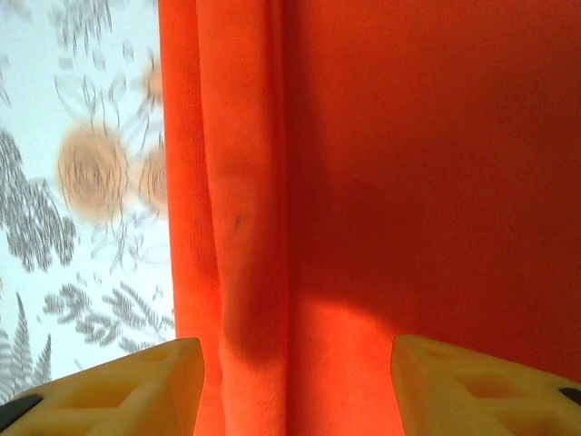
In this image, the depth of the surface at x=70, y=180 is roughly 157 millimeters.
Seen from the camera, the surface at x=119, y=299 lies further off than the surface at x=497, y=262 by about 65 millimeters.
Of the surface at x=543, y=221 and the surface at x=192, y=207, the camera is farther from the surface at x=192, y=207.
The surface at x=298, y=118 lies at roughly 102 millimeters from the camera.
